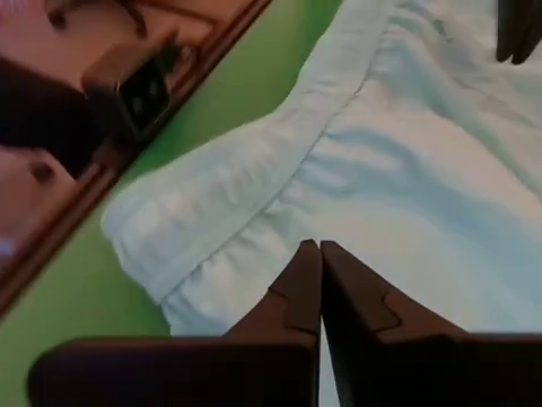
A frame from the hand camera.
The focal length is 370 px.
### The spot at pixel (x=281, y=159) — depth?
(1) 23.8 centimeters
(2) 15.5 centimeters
(1) 23.8 centimeters

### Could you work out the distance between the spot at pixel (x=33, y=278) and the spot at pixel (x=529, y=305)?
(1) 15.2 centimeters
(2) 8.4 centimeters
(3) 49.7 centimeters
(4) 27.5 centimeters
(4) 27.5 centimeters

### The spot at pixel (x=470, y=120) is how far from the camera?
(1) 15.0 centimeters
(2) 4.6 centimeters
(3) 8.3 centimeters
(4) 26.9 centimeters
(4) 26.9 centimeters

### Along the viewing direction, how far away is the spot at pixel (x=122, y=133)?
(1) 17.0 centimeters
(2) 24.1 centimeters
(2) 24.1 centimeters

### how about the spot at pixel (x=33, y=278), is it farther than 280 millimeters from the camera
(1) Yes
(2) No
(2) No

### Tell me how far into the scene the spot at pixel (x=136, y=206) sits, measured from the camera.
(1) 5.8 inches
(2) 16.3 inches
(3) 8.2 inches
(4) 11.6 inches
(3) 8.2 inches

